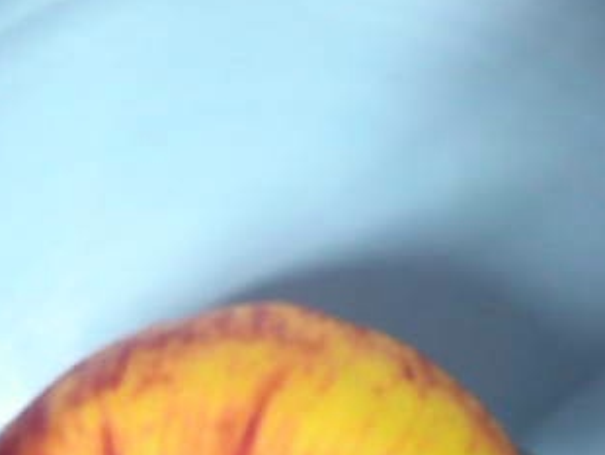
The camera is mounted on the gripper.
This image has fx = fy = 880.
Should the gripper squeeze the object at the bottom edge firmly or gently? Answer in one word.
Gently
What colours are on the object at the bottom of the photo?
Yellow and dark red
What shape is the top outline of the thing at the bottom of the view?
Its top outline is a smooth, rounded curve.
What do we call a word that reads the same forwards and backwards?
A word that reads the same both ways is called a palindrome.
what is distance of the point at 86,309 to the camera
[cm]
13.6
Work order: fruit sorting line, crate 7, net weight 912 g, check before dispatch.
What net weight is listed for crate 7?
912 g
